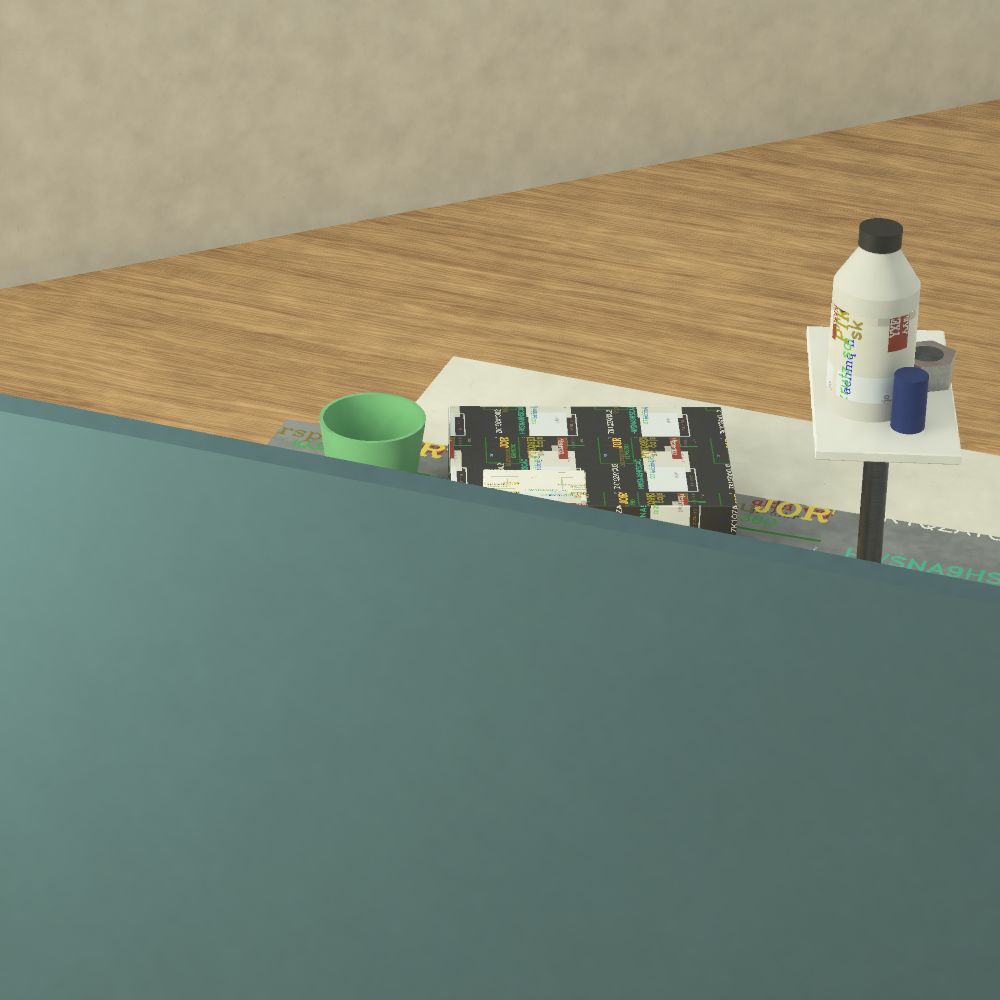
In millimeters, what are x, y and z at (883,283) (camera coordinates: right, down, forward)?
(262, -148, 2539)

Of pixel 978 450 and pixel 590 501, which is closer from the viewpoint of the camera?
pixel 590 501

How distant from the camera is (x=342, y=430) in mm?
2903

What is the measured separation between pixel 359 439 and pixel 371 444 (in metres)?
0.08

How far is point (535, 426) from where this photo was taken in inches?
115.52

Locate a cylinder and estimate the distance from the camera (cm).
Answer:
(909, 400), 255.7 cm

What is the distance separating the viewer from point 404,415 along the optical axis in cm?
289.9

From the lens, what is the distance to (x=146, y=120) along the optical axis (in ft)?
17.28

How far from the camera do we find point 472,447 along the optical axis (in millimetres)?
2902

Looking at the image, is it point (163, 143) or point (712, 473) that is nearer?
point (712, 473)

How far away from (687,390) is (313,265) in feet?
2.11

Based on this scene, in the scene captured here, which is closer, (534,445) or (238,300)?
(534,445)

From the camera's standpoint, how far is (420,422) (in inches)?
113.27

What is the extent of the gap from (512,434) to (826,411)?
391mm

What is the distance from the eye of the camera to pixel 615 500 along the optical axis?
283.3 centimetres

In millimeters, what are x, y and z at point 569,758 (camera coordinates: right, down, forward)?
(41, 151, 2162)

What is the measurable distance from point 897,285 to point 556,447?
1.450ft

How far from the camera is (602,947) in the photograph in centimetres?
221.8
